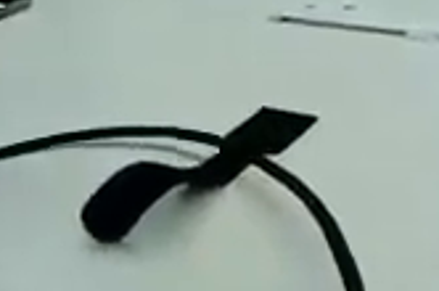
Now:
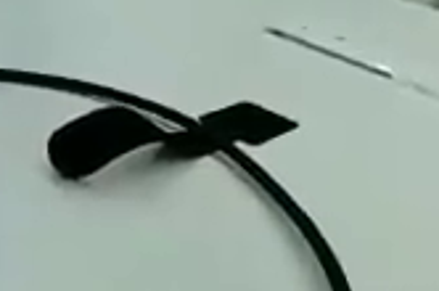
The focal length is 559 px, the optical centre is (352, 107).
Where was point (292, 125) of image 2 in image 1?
[311, 120]
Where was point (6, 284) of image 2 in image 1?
out of view
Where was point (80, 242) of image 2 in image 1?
out of view
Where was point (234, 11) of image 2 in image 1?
[239, 7]
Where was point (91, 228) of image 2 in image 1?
[133, 283]
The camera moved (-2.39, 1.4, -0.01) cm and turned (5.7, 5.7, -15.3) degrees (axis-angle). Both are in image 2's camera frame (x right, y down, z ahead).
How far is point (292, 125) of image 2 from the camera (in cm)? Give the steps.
In image 1: (311, 120)
Lens distortion: small
Corrected for the turn = (311, 120) rotated by (-5.7, -5.7, 15.3) degrees = (245, 157)
Parallax in x = 245 - 292 = -47 px
Pixels from centre = 245 - 352 = -107 px
Depth = (focal length × move right - pixels from centre × move ahead) / parallax = (559 × (-2.39) - (-107) × (-0.01)) / (-47) = (-1336.01 - 1.07) / (-47) = -1337.08 / (-47) = 28.4 cm
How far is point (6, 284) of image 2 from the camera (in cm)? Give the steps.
In image 1: out of view, so can't triangulate
Estimated depth ≈ 12.0 cm
